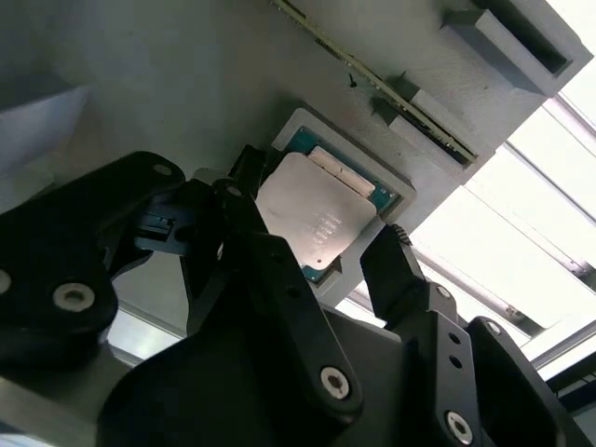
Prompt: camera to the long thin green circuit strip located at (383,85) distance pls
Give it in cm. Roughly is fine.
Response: 11 centimetres from the camera.

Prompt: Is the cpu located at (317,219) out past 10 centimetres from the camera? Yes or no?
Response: Yes

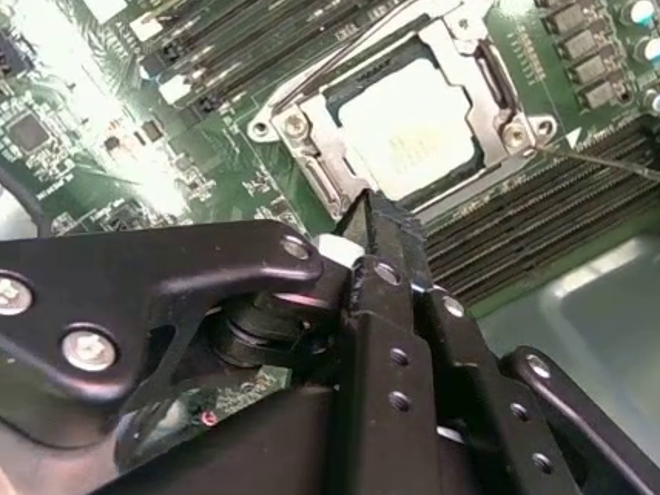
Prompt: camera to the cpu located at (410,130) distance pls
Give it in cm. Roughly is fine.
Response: 23 centimetres from the camera.

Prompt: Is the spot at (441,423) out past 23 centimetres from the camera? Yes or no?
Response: No

